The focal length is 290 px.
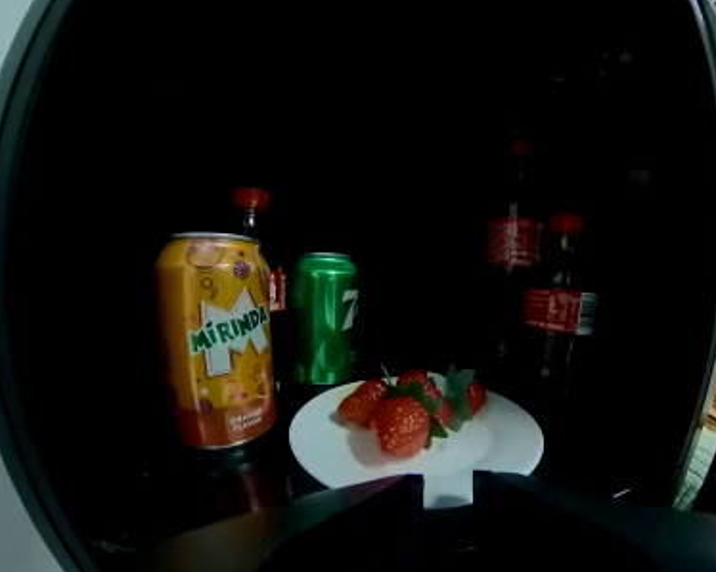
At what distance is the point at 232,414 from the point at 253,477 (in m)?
0.04

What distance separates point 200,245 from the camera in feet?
0.47

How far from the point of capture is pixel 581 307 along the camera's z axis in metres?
0.16

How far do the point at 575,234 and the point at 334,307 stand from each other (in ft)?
0.67

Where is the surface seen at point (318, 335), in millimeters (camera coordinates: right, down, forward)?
(-33, 41, 245)

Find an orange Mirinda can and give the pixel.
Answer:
(215, 339)

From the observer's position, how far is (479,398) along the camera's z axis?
0.17m

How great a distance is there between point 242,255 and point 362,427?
0.12 meters

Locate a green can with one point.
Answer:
[326, 320]

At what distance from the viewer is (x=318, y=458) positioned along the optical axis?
133mm

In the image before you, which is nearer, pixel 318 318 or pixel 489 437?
pixel 489 437

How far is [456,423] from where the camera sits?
155 millimetres

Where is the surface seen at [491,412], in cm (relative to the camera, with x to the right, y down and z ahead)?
(8.6, 8.5, 16.5)

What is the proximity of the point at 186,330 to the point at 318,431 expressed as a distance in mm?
88

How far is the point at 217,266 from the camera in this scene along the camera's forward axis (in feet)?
0.47

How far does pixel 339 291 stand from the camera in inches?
9.73

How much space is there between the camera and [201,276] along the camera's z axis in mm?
140

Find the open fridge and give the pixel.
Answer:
[385,83]
